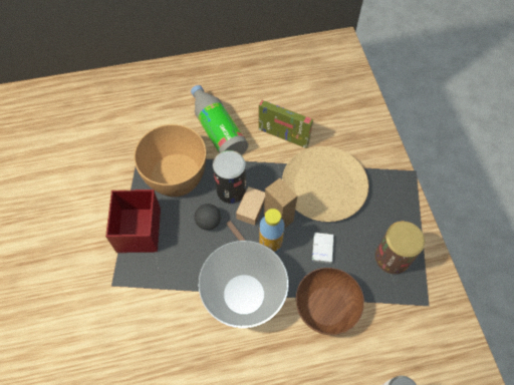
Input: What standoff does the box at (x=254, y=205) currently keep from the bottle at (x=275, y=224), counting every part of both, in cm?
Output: approx. 3.1 cm
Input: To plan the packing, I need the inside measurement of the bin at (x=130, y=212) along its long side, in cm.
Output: approx. 9.7 cm
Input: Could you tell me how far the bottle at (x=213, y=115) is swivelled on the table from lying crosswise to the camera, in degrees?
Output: approx. 61 deg
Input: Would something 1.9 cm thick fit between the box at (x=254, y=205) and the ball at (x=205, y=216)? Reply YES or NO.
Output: YES
